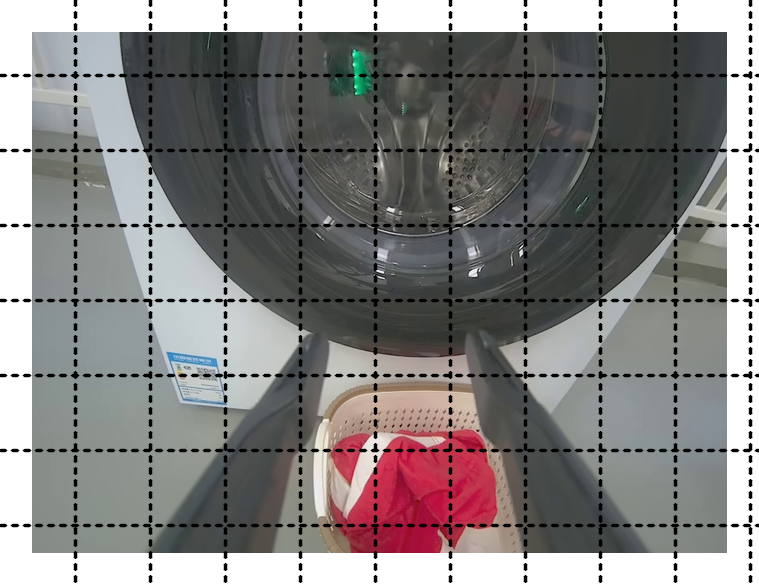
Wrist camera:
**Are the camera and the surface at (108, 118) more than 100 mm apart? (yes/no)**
Yes

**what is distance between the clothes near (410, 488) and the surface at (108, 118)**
A straight line from the clothes near (410, 488) to the surface at (108, 118) would be 477 mm long.

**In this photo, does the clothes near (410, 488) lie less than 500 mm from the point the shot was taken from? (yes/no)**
Yes

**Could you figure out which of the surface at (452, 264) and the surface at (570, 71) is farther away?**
Given the surface at (452, 264) and the surface at (570, 71), the farther one from the lens is the surface at (452, 264).

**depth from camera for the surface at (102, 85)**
As far as I can tell, the surface at (102, 85) is 301 mm from the camera.

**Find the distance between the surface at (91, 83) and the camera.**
Relative to the camera, the surface at (91, 83) sits at a depth of 298 mm.

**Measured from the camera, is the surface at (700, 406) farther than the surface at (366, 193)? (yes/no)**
Yes

